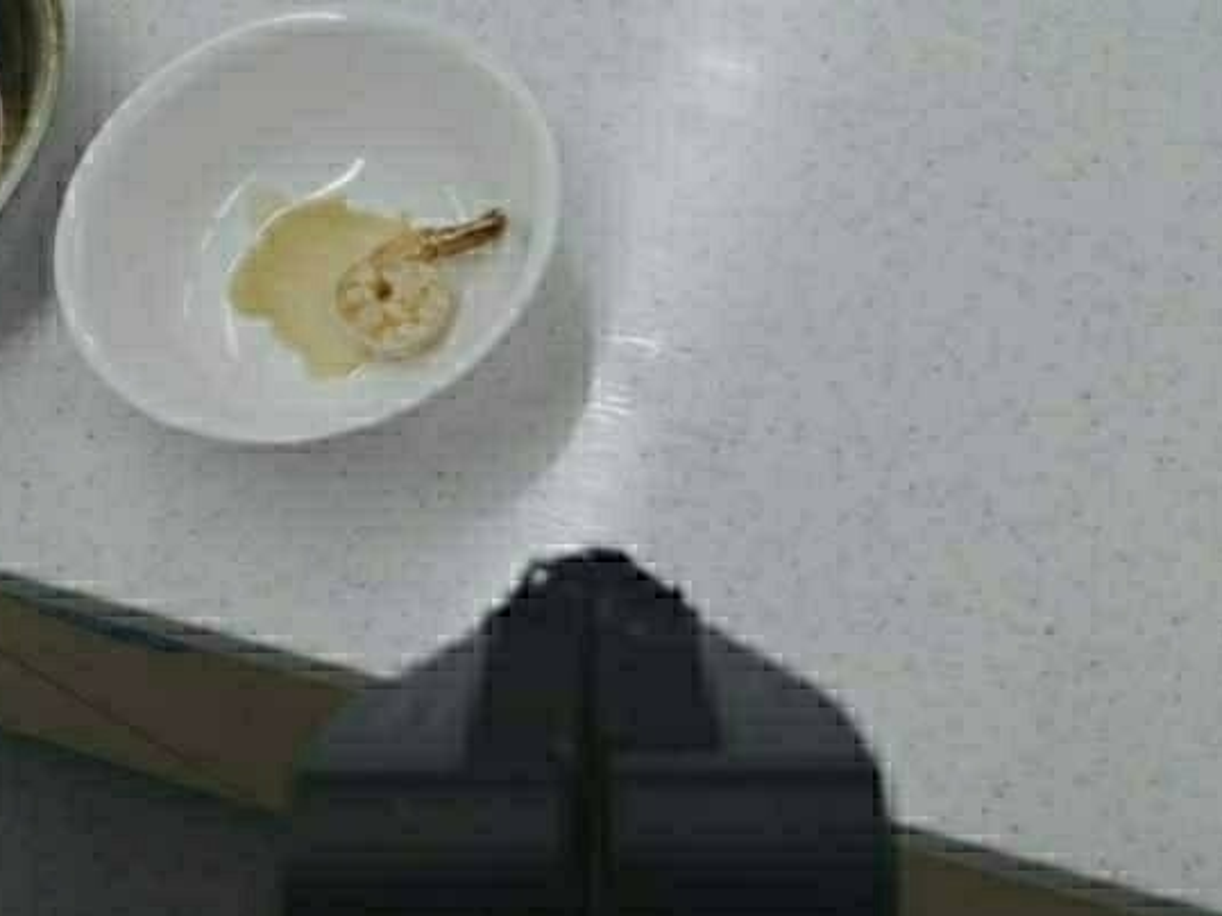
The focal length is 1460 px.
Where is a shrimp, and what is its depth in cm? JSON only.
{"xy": [393, 295], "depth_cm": 42.5}
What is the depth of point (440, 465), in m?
0.419
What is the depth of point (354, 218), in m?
0.440
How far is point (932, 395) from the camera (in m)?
0.413
